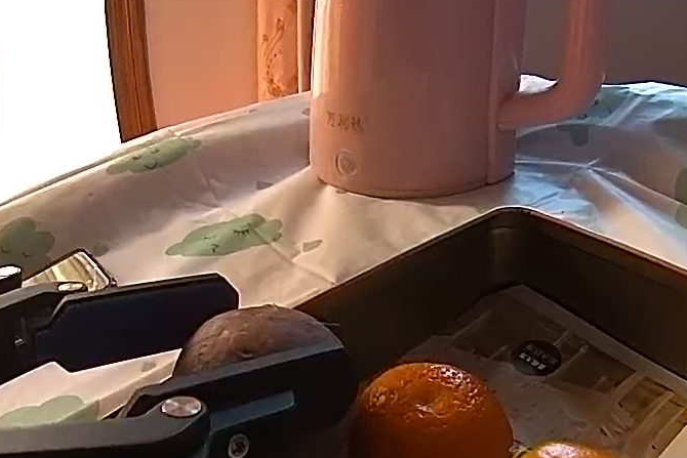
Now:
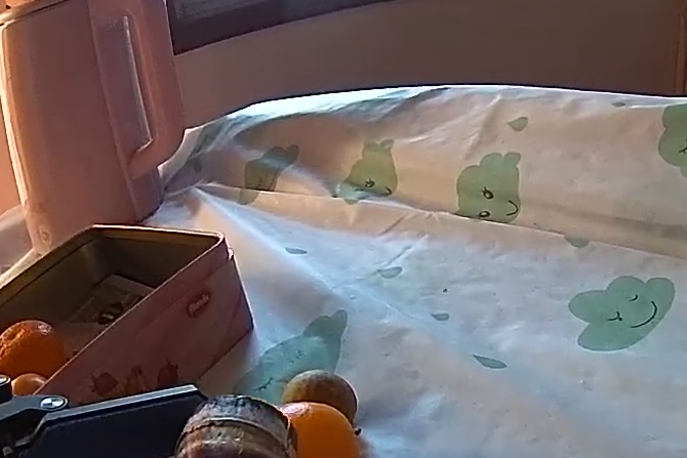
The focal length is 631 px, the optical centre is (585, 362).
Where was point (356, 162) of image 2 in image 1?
out of view
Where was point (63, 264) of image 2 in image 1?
[457, 253]
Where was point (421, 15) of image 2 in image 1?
out of view
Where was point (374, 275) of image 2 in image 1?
out of view
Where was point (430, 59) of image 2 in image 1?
out of view
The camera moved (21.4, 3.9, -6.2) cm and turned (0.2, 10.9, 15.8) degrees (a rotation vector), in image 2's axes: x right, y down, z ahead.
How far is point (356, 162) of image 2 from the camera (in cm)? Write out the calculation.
In image 1: out of view, so can't triangulate
Estimated depth ≈ 39.5 cm
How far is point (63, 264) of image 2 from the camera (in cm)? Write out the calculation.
In image 1: (457, 253)
Lens distortion: too large to triangulate
Estimated depth ≈ 27.7 cm
